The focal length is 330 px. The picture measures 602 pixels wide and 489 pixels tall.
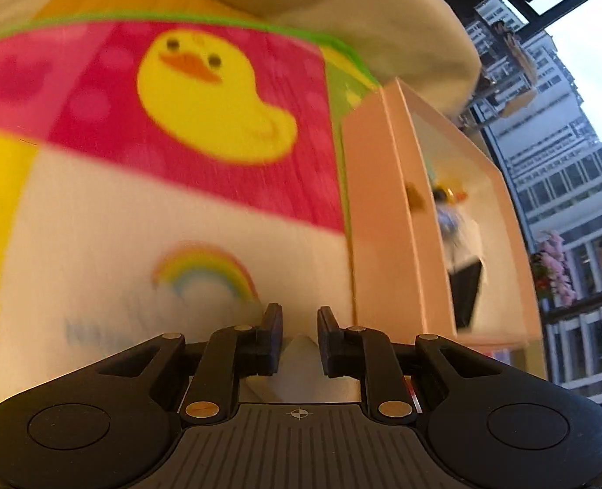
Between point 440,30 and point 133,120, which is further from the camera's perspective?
point 440,30

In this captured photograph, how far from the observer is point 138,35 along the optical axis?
0.546 feet

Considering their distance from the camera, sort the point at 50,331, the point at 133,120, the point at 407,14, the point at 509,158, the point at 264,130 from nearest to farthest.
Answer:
the point at 50,331 < the point at 133,120 < the point at 264,130 < the point at 407,14 < the point at 509,158

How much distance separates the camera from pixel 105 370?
0.067m

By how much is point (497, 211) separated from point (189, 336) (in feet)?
1.118

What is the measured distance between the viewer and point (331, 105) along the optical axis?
263 mm

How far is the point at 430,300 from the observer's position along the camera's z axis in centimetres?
16.0

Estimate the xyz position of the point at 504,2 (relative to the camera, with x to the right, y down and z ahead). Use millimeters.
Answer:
(1728, -2017, 1776)

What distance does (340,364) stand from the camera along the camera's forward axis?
0.098 m

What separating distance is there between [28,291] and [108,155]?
7.4cm

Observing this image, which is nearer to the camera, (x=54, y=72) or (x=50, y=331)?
(x=50, y=331)

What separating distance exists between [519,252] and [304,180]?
0.813 feet

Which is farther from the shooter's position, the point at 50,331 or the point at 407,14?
the point at 407,14

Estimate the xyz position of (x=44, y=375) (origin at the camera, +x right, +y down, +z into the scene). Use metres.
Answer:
(-0.097, 0.050, 0.088)

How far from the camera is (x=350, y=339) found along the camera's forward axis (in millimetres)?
103

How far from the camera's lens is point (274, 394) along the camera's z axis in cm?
14.5

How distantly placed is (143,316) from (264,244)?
7.5 centimetres

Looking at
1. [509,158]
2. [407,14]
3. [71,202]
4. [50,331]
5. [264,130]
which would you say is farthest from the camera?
[509,158]

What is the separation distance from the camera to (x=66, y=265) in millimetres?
107

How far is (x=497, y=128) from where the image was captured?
2.041 m

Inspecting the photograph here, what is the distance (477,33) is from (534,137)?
95.2cm

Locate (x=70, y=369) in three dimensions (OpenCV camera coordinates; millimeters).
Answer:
(-88, 49, 96)

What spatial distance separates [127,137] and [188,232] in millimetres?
60
